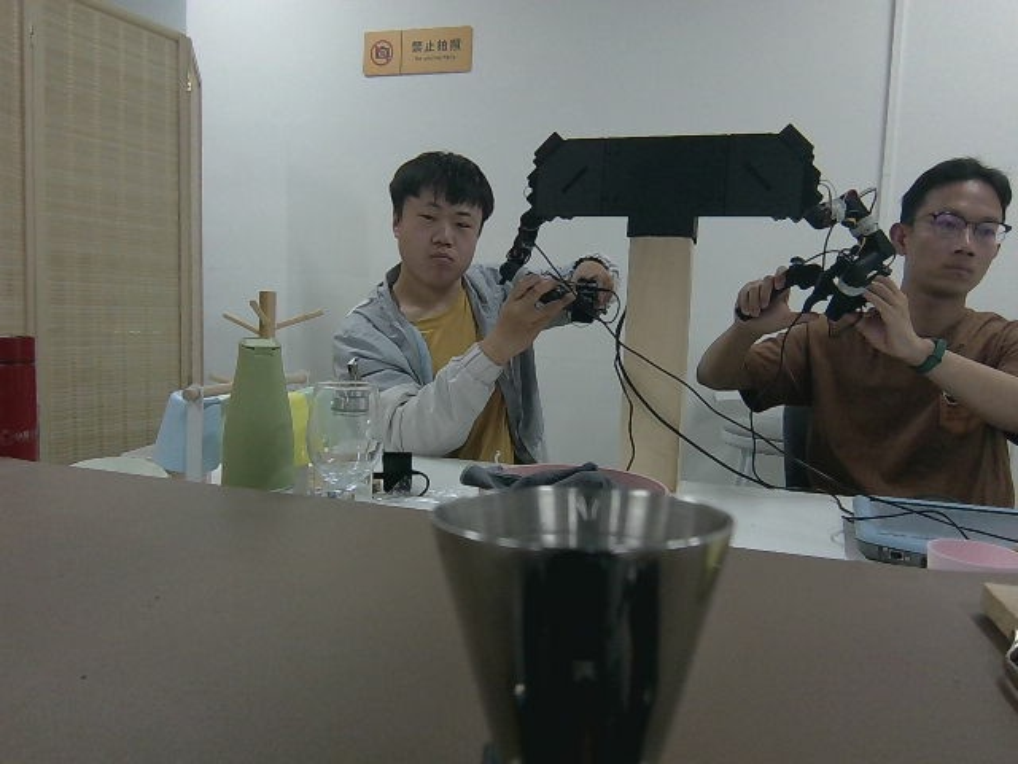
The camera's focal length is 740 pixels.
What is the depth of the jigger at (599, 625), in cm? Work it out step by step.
Real size ≈ 7.9 cm
Opposite edges: (460, 625), (700, 625)
Size in pixels = 700 - 460 = 240 px
Depth = focal length · real size / size in pixels = 740 · 7.9 / 240 = 24.4 cm
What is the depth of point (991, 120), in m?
2.125
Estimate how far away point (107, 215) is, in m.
1.731
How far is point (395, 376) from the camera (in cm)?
138.7
